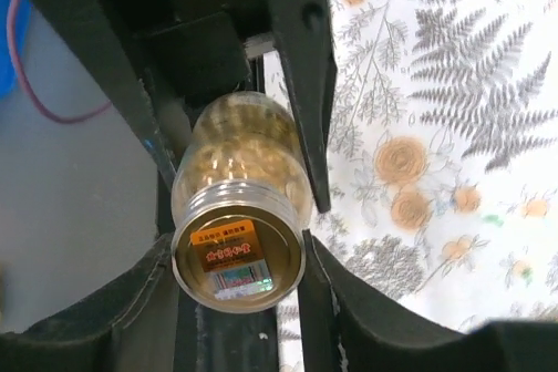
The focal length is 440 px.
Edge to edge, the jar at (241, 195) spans 5 cm.
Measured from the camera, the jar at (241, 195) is 12 cm away.
